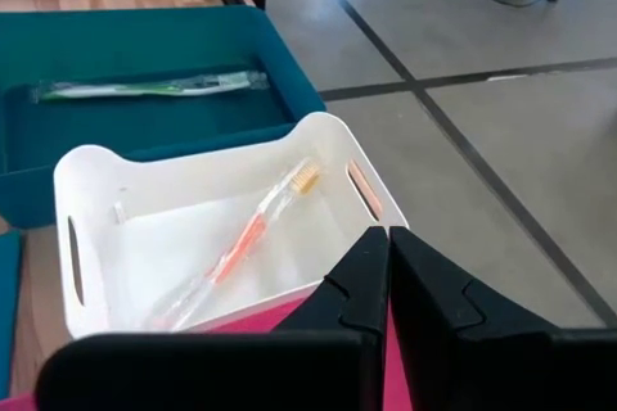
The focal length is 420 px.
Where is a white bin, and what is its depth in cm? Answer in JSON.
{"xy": [151, 216], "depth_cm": 32.6}
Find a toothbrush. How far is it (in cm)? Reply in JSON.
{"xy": [176, 307], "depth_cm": 27.9}
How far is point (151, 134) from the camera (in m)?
0.384
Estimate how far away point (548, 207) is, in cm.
174.9
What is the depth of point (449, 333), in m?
0.060
